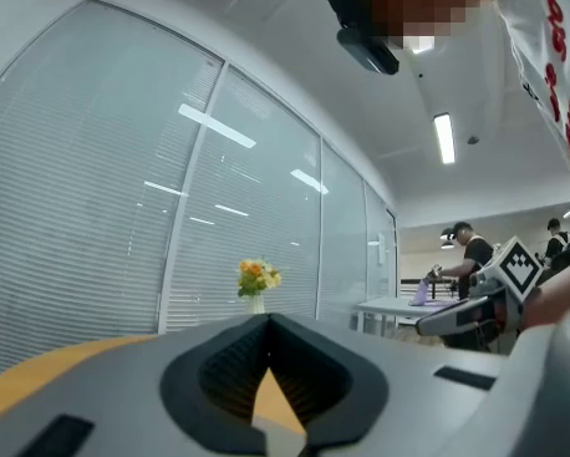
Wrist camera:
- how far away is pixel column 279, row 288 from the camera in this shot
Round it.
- 1.12 m.
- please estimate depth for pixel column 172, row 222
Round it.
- 0.72 m.
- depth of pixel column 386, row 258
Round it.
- 2.90 m.
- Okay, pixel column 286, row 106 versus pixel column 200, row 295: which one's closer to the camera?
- Pixel column 200, row 295.
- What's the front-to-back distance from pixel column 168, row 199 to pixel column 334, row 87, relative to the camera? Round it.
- 1.44 m.
